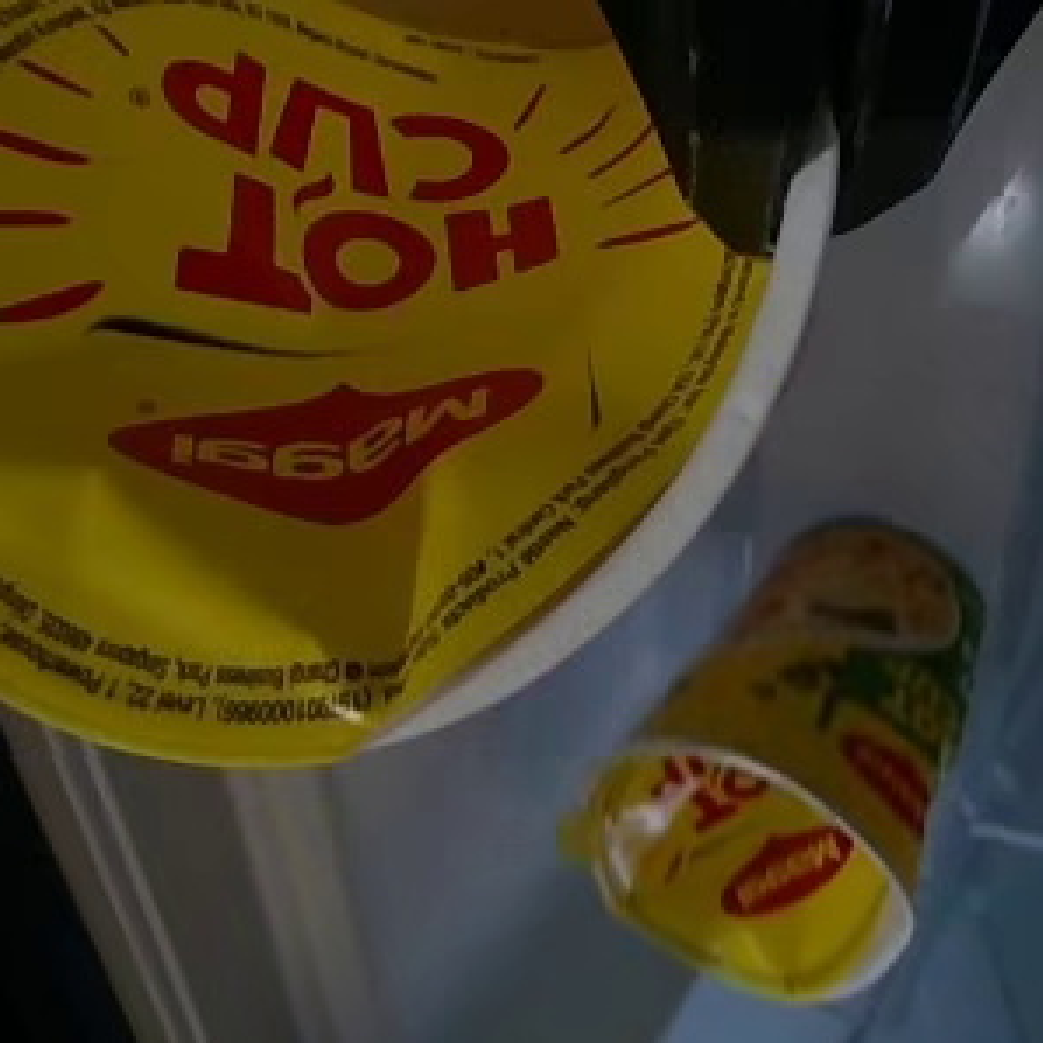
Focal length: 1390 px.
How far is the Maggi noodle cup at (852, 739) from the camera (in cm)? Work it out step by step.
Actual size ≈ 12.1 cm
Edges: (679, 949), (976, 591)
Size in pixels = √((976 - 679)² + (949 - 591)²) = 465 px
Depth = focal length × actual size / size in pixels = 1390 × 12.1 / 465 = 36.2 cm
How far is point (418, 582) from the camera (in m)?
0.108
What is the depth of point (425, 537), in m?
0.113
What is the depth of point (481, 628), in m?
0.104
